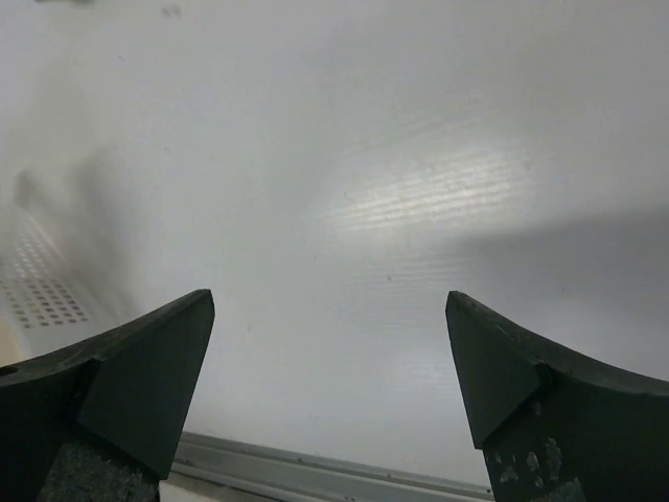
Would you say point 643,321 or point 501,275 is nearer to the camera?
point 643,321

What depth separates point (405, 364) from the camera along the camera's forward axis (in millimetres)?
267

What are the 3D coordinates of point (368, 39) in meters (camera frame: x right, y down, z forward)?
(0.015, -0.126, 0.246)

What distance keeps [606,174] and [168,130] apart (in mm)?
339

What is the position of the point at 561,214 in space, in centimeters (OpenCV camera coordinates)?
(10.9, -1.6, 20.3)

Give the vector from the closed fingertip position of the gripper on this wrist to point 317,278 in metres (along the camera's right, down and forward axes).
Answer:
(-0.013, 0.003, 0.148)

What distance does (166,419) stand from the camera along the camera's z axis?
112 millimetres

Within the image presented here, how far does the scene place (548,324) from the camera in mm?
214

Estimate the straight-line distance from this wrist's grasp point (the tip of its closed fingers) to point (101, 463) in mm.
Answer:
83

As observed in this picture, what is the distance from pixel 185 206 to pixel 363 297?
19.5 cm

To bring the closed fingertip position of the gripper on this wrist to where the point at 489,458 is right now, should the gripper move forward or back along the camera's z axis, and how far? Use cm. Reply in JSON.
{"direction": "back", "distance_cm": 4.3}

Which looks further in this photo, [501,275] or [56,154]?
[56,154]

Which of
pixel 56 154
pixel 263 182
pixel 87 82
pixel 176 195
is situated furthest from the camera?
pixel 56 154

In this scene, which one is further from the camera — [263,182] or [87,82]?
[87,82]

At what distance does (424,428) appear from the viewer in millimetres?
266

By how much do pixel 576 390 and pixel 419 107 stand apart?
198mm

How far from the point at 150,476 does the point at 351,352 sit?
0.196 metres

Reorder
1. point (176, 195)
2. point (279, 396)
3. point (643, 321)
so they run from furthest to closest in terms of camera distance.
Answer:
point (176, 195) → point (279, 396) → point (643, 321)

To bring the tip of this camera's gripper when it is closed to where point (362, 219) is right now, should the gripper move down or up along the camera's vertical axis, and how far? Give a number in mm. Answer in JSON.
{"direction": "up", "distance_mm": 38}

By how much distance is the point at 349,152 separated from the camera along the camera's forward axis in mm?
265

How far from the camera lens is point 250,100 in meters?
0.307

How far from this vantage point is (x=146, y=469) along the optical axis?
0.101m

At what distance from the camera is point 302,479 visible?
13.70 inches

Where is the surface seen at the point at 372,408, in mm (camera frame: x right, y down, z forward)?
(20, 113, 287)

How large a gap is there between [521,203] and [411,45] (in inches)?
4.27

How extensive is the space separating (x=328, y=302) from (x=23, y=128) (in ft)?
1.714

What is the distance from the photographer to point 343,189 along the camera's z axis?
27.3 cm
